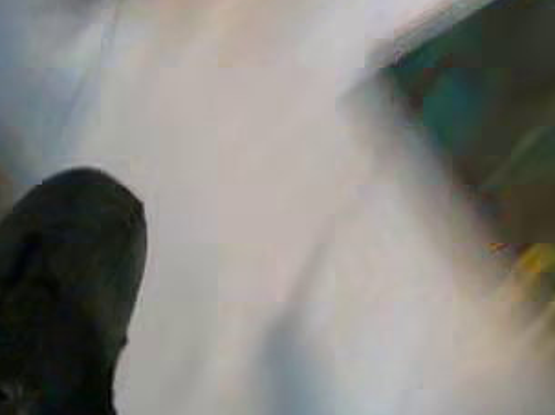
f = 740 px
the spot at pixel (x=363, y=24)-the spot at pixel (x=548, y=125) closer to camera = The spot at pixel (x=548, y=125)
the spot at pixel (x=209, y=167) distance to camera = 22.3 centimeters
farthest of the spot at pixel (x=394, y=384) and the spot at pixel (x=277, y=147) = The spot at pixel (x=277, y=147)
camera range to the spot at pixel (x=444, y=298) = 17.8 centimeters
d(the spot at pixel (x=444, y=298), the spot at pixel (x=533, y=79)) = 6.0 centimeters
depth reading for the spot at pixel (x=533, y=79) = 18.3 centimeters
